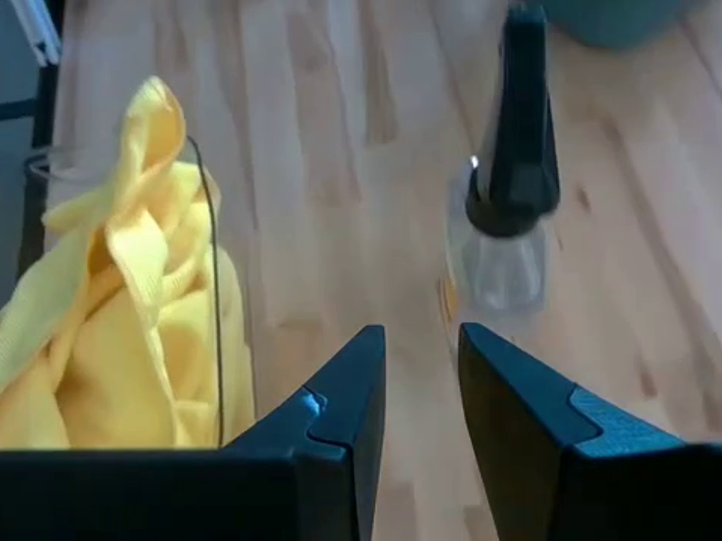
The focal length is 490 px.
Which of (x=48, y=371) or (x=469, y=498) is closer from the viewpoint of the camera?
(x=48, y=371)

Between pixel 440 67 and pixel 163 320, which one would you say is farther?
pixel 440 67

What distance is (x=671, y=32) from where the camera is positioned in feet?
1.380

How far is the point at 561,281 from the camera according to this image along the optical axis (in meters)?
0.358

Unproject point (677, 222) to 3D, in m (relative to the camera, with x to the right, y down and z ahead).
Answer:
(0.242, -0.037, 0.360)

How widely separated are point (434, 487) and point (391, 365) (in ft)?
0.284

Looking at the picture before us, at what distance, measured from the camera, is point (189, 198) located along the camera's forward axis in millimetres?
312

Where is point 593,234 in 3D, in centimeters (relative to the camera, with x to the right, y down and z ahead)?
(17.9, -2.8, 36.7)

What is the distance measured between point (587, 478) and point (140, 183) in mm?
270

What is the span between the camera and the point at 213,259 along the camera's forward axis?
31.1cm

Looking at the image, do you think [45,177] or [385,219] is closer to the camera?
[385,219]

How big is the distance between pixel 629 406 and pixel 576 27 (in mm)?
322

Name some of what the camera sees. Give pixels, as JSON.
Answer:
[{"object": "clear basket", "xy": [216, 256]}]

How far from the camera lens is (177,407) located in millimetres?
268

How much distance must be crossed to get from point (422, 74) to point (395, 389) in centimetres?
28.0

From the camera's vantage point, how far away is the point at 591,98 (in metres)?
0.409

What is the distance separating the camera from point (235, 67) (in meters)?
0.476

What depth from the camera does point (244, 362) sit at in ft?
1.169
